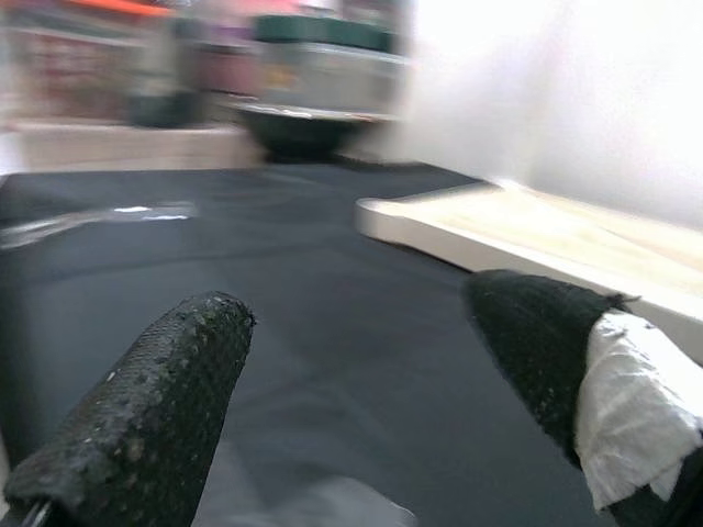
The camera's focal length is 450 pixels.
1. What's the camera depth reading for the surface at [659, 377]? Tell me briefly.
The camera is separated from the surface at [659, 377] by 6.1 cm.
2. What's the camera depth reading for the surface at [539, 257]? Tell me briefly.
The camera is separated from the surface at [539, 257] by 43.2 cm.
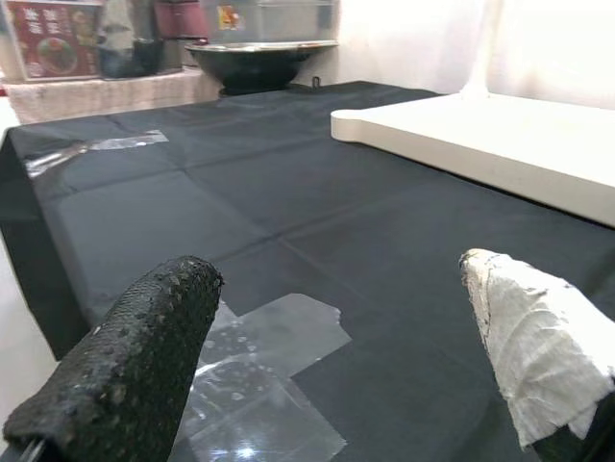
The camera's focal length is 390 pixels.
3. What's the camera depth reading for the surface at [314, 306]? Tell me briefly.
The camera is separated from the surface at [314, 306] by 24.3 cm.
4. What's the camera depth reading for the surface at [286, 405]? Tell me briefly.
The camera is separated from the surface at [286, 405] by 18.2 cm.
